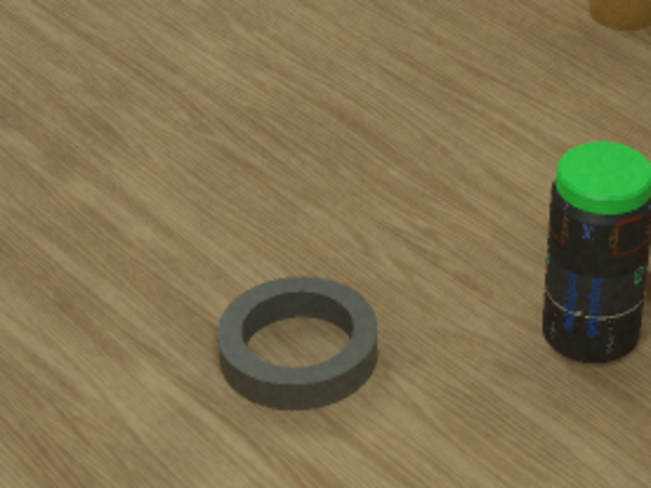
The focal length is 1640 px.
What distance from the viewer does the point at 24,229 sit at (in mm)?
1253

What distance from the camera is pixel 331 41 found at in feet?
4.745

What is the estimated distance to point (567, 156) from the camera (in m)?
1.058

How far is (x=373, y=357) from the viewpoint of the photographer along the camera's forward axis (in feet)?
3.655

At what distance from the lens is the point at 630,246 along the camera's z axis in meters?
1.049

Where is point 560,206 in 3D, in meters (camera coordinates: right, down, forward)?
(0.151, -0.024, 1.049)

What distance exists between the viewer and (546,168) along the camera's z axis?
1.292 meters

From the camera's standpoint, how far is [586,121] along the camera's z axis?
4.398 feet

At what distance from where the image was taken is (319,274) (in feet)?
3.941

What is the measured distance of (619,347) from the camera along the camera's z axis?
110.5 cm
